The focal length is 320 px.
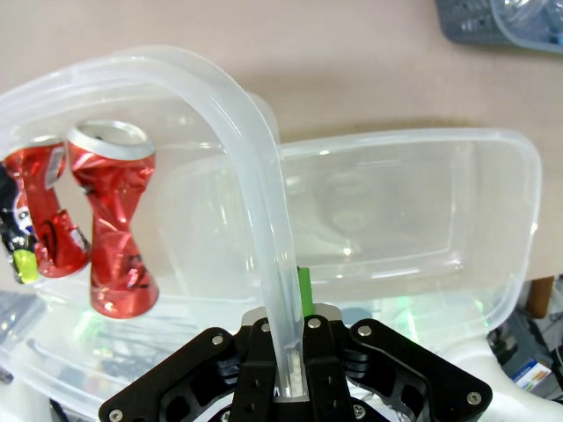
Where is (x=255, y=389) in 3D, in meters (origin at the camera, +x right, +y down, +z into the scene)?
(-0.007, 0.048, 0.081)

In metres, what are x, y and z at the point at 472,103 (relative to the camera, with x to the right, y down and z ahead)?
(0.198, -0.119, 0.276)

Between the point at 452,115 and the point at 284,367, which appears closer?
the point at 284,367

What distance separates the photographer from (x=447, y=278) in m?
0.363

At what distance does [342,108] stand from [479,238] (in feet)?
0.747

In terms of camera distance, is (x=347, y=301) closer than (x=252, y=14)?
No

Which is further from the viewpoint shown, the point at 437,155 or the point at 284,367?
the point at 437,155

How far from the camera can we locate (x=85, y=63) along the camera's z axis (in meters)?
0.285

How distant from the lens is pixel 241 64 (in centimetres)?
28.7

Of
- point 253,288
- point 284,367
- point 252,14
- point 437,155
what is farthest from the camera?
point 253,288

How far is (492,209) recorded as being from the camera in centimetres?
32.0

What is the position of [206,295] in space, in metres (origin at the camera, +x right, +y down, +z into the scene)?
(-0.094, 0.097, 0.383)

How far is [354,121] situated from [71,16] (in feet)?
1.169

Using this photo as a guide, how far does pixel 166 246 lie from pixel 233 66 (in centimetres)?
21.6

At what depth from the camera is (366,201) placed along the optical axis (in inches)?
13.11

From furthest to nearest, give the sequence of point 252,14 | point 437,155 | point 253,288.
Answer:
point 253,288 > point 437,155 > point 252,14

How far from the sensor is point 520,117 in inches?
10.72

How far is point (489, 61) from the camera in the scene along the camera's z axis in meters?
0.254

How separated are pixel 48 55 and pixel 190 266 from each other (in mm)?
331

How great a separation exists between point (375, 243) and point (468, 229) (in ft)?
0.383

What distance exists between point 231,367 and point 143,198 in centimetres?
28.5

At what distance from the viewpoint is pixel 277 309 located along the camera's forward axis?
0.355 feet

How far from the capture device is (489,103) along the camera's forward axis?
273mm
